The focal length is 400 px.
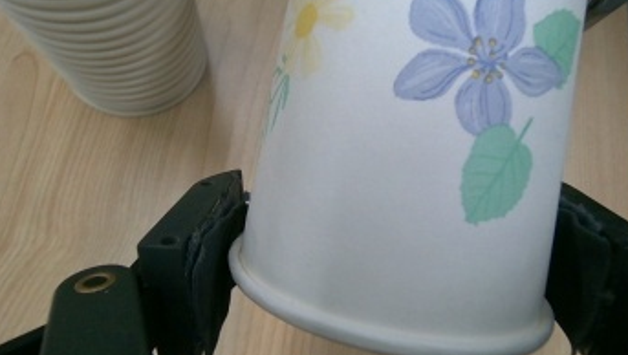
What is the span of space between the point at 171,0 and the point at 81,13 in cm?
3.5

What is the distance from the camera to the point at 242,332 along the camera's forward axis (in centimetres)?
17.9

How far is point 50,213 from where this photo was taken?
0.624ft

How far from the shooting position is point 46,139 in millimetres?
202

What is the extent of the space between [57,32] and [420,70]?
15.0 cm

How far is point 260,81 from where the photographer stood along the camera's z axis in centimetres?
22.2

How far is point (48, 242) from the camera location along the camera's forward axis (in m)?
0.186

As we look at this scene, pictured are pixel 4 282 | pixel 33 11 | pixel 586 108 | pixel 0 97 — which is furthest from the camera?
pixel 586 108

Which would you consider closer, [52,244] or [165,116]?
[52,244]

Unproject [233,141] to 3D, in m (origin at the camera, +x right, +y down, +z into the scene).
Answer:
(-0.041, -0.018, 0.209)

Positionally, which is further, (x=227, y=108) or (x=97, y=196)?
(x=227, y=108)

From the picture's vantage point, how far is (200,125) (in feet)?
0.692

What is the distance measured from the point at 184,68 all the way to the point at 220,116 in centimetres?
2.9

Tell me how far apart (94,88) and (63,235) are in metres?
0.069

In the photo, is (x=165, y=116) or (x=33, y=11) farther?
(x=165, y=116)

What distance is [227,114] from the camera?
0.703 feet

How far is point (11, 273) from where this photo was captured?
0.591 ft

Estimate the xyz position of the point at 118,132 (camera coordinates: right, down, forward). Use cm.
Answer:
(-9.8, -2.2, 20.6)

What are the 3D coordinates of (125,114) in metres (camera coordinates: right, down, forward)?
(-0.095, -0.032, 0.207)

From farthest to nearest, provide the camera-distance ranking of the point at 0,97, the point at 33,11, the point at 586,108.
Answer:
the point at 586,108
the point at 0,97
the point at 33,11

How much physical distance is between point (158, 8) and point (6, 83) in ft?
0.355

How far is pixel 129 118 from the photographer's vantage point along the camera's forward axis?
0.209 m

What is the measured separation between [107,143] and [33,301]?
7.8 centimetres
